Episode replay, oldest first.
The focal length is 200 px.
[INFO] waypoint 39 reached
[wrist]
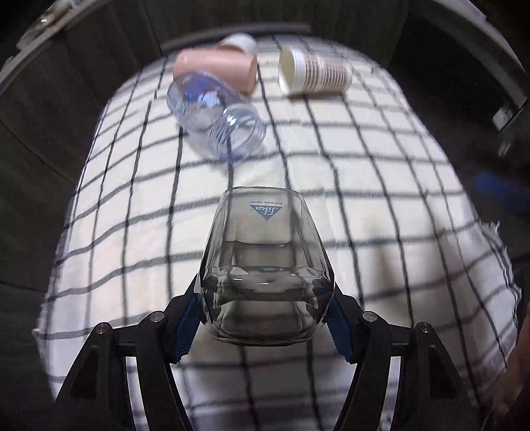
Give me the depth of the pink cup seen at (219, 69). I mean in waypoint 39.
7.7 inches

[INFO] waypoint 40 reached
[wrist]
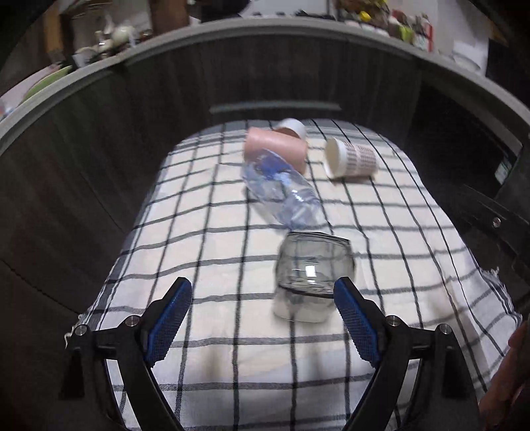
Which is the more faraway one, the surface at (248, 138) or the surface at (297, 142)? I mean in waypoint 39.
the surface at (297, 142)

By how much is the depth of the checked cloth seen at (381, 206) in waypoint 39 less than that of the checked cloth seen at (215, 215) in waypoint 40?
4.4 inches

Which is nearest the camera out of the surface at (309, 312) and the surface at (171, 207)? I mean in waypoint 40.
the surface at (309, 312)

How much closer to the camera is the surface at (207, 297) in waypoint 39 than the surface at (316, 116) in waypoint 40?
28.3 inches

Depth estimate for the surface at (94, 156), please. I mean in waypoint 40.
20.6 inches

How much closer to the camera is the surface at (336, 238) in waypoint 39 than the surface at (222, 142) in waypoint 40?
10.3 inches

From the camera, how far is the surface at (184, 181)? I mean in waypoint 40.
14.0 inches

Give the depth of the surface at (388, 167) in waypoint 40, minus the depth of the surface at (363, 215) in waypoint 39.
7.1 inches

